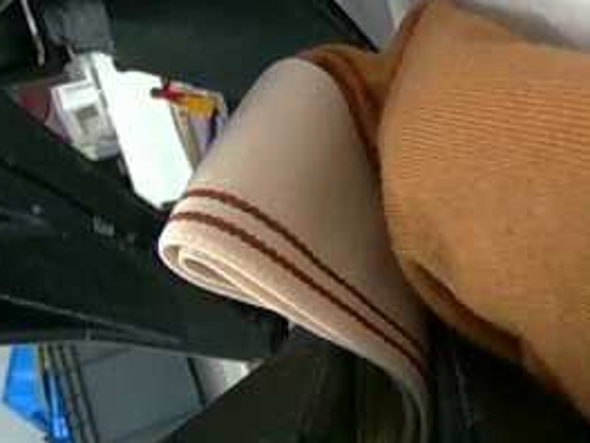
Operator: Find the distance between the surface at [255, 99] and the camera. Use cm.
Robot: Roughly 12.2 centimeters from the viewpoint.
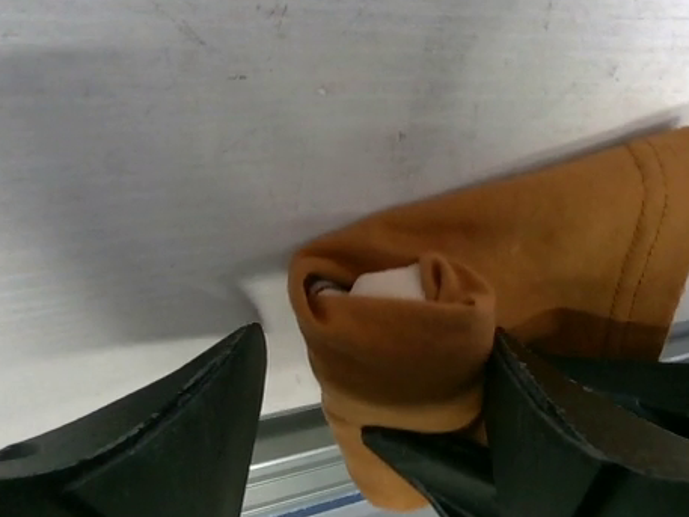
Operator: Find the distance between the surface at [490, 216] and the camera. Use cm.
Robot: Roughly 14.1 centimeters from the viewpoint.
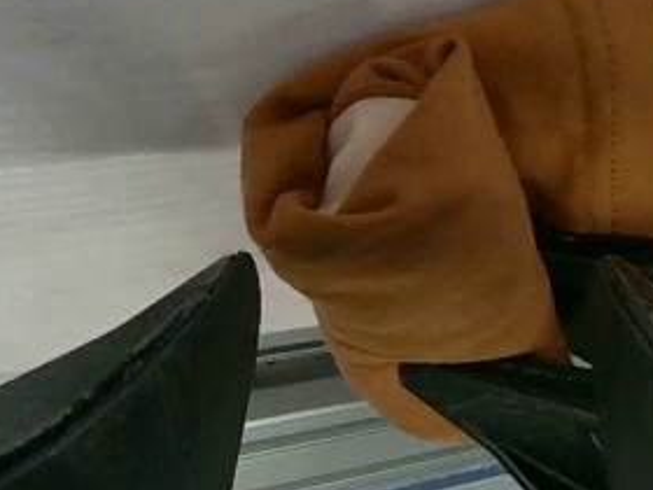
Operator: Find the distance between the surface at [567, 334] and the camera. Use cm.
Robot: Roughly 18.6 centimeters from the viewpoint.
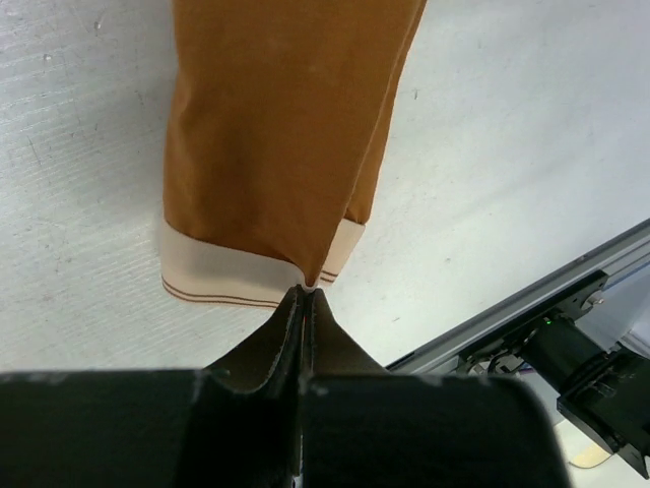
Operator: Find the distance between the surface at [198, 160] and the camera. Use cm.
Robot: Roughly 14.9 centimeters from the viewpoint.
